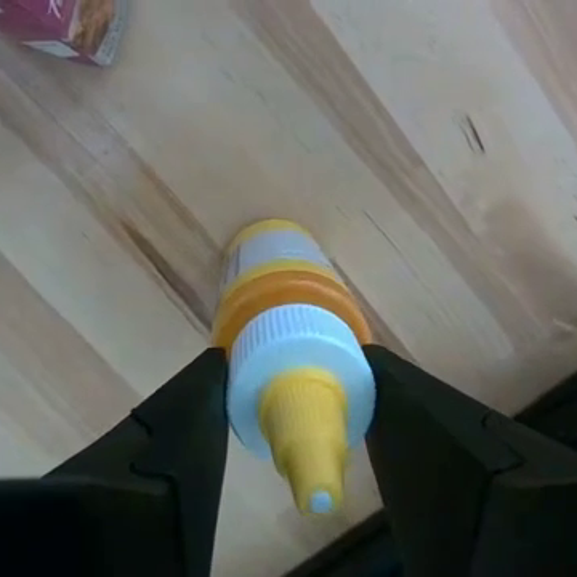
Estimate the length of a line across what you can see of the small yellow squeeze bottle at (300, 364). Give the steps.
Physical span ≈ 2.4 cm
Opposite edges: (228, 379), (362, 353)
Apparent span = √((362 − 228)² + (379 − 353)²) = 136 px
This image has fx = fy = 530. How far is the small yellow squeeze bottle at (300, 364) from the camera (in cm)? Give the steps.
Depth = focal length × physical span ÷ apparent span = 530 × 2.4 ÷ 136 = 9.4 cm
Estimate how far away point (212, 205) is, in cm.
17.7
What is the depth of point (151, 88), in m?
0.167
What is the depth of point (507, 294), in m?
0.188
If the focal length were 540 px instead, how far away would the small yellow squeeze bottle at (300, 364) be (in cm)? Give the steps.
Depth = focal length × physical span ÷ apparent span = 540 × 2.4 ÷ 136 = 9.5 cm
